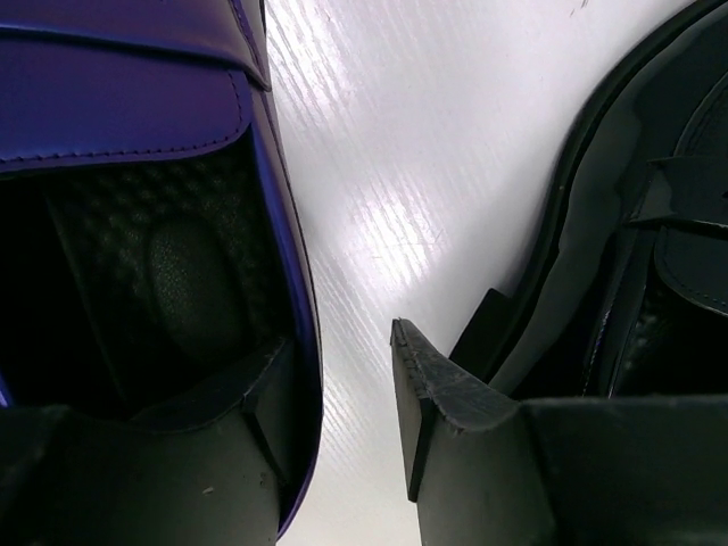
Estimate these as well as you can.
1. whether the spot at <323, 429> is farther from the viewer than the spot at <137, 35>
Yes
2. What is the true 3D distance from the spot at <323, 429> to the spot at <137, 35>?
Approximately 20.2cm
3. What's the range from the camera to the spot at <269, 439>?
Approximately 9.2cm
